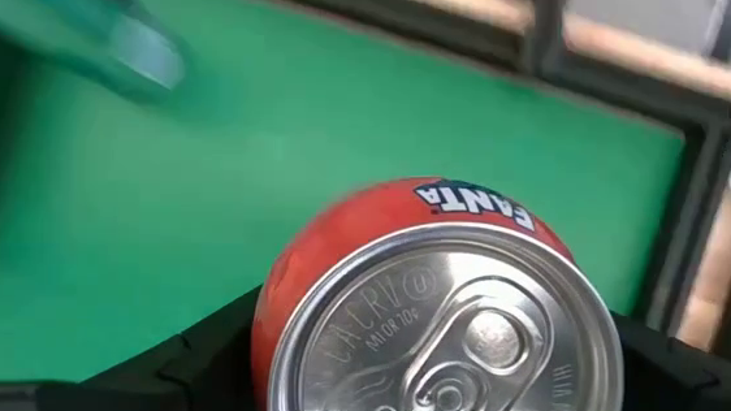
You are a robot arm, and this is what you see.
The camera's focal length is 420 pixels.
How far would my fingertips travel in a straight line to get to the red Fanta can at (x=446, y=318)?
Looks like 51 millimetres.
